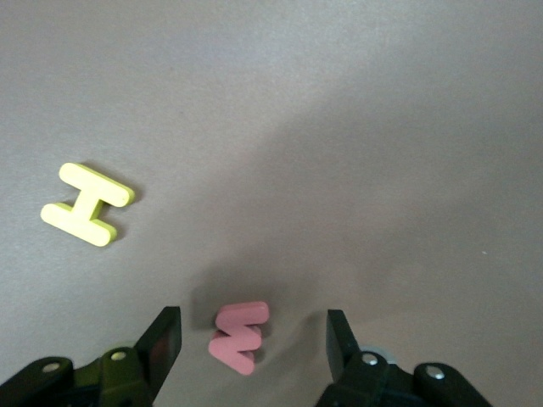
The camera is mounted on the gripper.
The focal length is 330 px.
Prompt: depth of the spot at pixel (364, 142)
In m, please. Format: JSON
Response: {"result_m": 0.156}

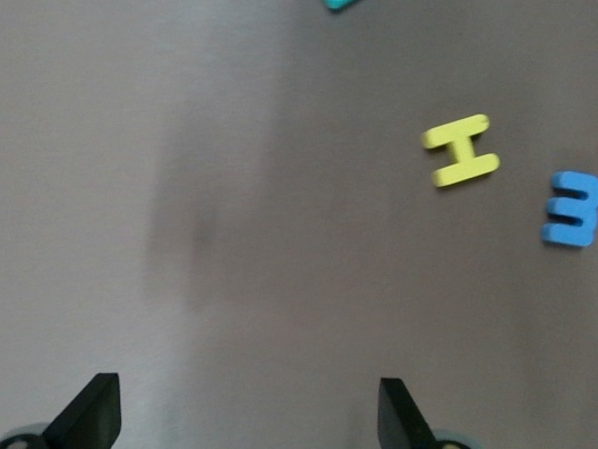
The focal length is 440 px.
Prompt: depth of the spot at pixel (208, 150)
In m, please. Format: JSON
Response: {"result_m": 0.215}

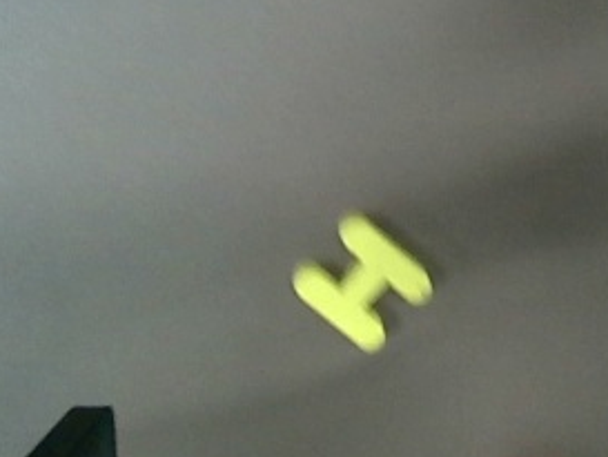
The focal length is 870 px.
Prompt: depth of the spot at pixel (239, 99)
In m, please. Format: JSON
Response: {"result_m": 0.249}

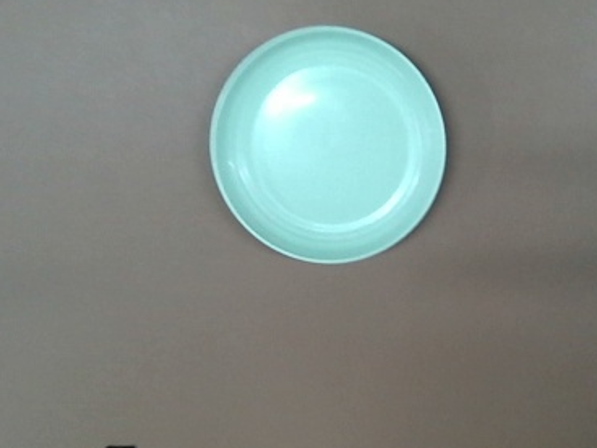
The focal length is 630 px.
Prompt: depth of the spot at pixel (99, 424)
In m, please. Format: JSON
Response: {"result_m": 0.638}

